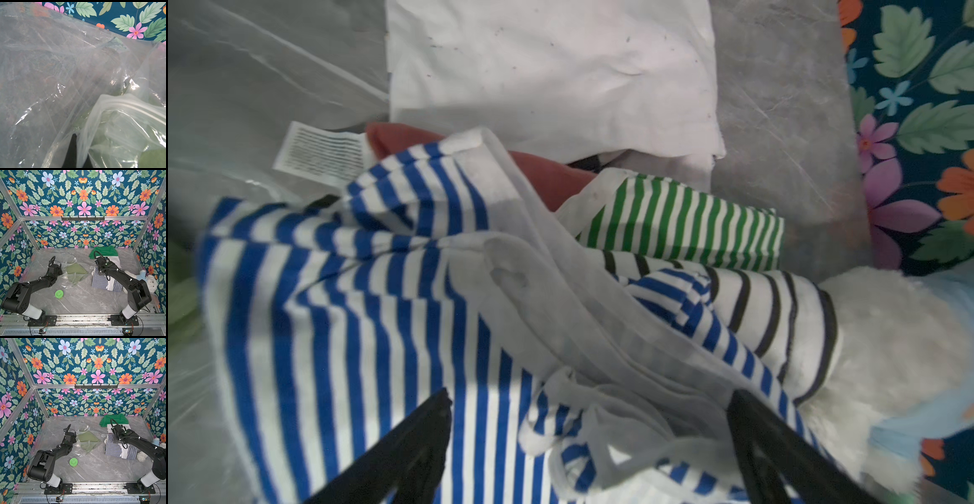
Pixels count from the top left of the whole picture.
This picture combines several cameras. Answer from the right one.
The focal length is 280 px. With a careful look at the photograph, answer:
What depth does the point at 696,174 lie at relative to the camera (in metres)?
0.229

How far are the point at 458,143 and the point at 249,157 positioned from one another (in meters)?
0.184

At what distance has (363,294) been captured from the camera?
0.331 ft

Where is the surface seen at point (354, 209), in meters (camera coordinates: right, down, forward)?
(-0.079, -0.012, 0.099)

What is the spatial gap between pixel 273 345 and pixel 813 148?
414 millimetres

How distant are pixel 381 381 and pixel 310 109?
0.605ft

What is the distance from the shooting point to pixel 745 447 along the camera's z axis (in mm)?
84

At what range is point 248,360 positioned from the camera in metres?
0.098

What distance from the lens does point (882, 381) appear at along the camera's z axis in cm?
13.7

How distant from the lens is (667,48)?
0.214 meters

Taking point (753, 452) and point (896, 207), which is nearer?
point (753, 452)

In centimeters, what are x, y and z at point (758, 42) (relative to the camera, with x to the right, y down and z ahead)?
(17.7, -18.9, 27.9)

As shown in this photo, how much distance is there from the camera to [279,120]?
181 mm

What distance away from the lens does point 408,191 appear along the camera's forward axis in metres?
0.099

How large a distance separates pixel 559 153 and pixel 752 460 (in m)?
0.176

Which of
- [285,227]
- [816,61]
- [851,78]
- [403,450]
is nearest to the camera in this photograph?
[403,450]

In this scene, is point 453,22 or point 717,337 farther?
point 453,22
